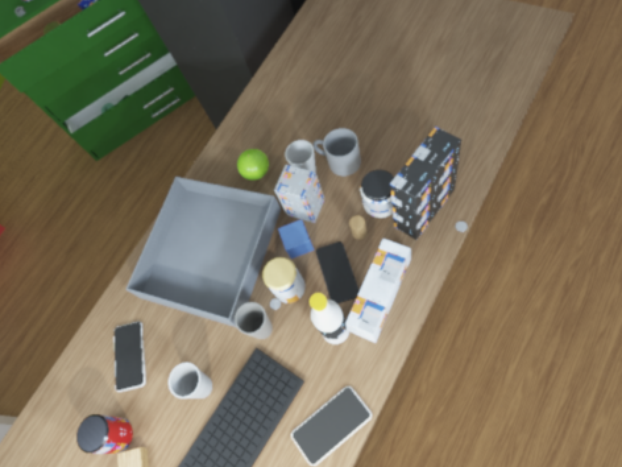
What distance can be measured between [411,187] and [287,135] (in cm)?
48.1

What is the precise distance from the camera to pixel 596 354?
1.807 metres

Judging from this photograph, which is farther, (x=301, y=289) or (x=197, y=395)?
(x=301, y=289)

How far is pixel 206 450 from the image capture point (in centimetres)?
108.0

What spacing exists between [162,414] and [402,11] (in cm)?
124.6

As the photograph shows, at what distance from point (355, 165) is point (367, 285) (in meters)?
0.323

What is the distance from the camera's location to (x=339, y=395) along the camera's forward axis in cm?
108.7

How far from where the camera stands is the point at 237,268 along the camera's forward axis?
124.4 cm

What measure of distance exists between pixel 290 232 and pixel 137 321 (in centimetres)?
43.7

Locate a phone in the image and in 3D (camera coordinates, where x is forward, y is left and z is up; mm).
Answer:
[338,272], at (1190, -61, -89)

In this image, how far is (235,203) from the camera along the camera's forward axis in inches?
51.82

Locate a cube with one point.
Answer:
(295, 239)

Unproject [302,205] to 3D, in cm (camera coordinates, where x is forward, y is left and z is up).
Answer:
(117.7, 2.0, 6.5)

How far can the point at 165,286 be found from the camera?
4.131 ft

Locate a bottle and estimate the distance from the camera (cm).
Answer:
(328,318), 98.8 cm

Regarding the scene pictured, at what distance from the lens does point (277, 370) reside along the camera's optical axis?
3.672ft

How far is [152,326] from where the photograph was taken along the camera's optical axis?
1228mm

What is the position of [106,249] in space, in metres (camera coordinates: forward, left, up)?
(2.311, 0.946, -0.077)

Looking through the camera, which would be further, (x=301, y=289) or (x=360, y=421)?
(x=301, y=289)
